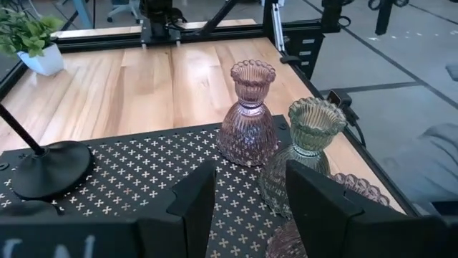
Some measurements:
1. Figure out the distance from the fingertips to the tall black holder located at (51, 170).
The gap from the gripper tips to the tall black holder located at (51, 170) is around 20.2 cm.
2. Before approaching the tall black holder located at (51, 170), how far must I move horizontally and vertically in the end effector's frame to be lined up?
The alignment correction needed for the tall black holder located at (51, 170) in the tool frame is 17.4 cm left and 5.1 cm down.
